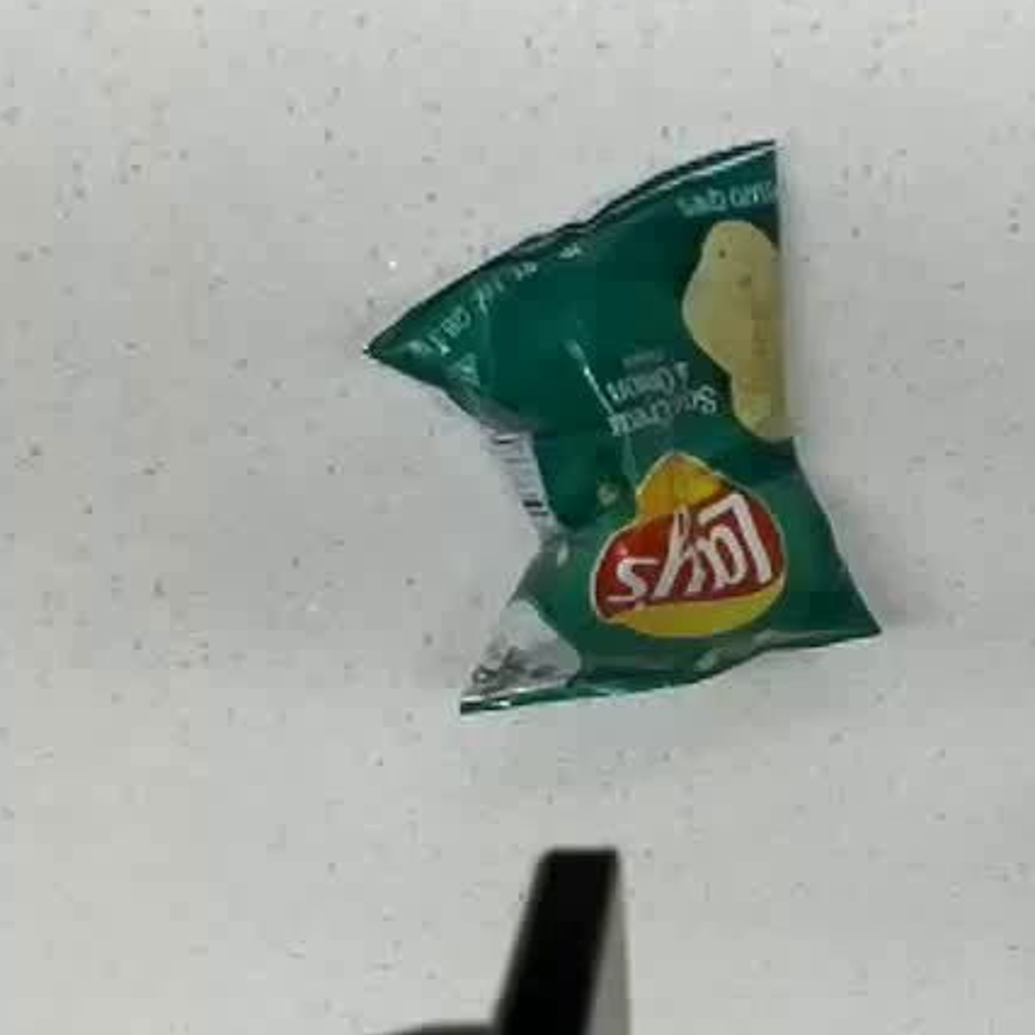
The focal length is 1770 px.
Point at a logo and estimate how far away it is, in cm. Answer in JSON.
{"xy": [692, 561], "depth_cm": 48.5}
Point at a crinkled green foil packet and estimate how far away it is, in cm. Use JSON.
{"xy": [595, 342], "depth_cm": 46.8}
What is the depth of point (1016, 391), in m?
0.555
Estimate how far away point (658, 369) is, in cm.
48.1
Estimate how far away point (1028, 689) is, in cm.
60.6
